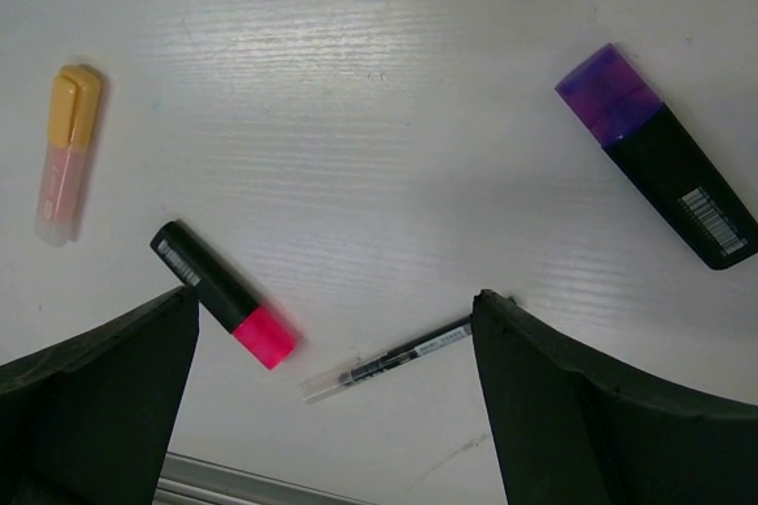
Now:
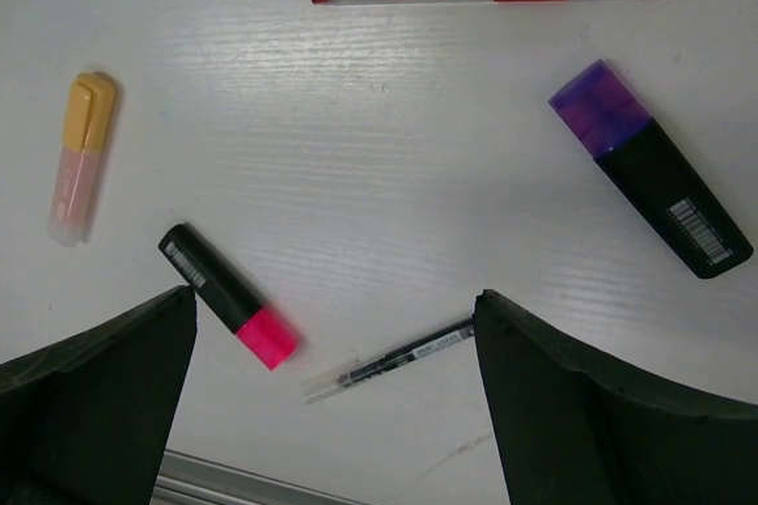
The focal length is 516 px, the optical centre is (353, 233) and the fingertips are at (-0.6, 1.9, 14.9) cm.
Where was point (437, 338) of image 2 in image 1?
[441, 334]
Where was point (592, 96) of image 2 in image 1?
[601, 81]
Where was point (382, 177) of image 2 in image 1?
[381, 169]
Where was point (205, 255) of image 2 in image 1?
[198, 253]
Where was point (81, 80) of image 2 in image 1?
[66, 73]
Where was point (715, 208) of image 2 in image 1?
[729, 197]
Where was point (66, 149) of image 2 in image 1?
[51, 145]
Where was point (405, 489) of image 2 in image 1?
[408, 487]
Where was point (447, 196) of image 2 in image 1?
[448, 189]
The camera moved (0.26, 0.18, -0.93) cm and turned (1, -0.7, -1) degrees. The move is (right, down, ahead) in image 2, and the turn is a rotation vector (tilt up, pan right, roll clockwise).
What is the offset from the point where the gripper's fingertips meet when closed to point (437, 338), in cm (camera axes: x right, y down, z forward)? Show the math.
Match in image 1: (441, 334)
Lens distortion: small
With the camera's turn undone = (441, 334) rotated by (-1, 0.7, 1) degrees = (446, 345)
Parallax in x = 446 − 437 = 9 px, too small to triangulate
Depth ≈ 27.8 cm
Right of the camera = (x − centre x) × depth ÷ focal length = (437 − 353) × 27.8 ÷ 516 = 4.5 cm
Down from the camera = (y − centre y) × depth ÷ focal length = (338 − 233) × 27.8 ÷ 516 = 5.7 cm
From the fingertips = (right, down, depth) − fingertips = (4.5, 5.7, 27.8) − (-0.6, 1.9, 14.9) = (5.1, 3.8, 12.9) cm
Between the fingers? no
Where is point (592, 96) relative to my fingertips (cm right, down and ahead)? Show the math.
Match in image 1: (601, 81)
Lens distortion: small
With the camera's turn undone = (601, 81) rotated by (-1, 0.7, 1) degrees = (610, 94)
Parallax in x = 610 − 592 = 18 px
Pixels from centre = 610 − 353 = 257 px
Depth = (focal length × move right − pixels from centre × move ahead) ÷ parallax = (516 × 0.26 − 257 × (-0.93)) ÷ 18 = (134.16 − (-239.01)) ÷ 18 = 373.17 ÷ 18 = 20.7 cm
Right of the camera ≈ 9.7 cm
Down from the camera ≈ -5.6 cm
From the fingertips = (right, down, depth) − fingertips = (9.7, -5.6, 20.7) − (-0.6, 1.9, 14.9) = (10.3, -7.5, 5.8) cm
Between the fingers? no
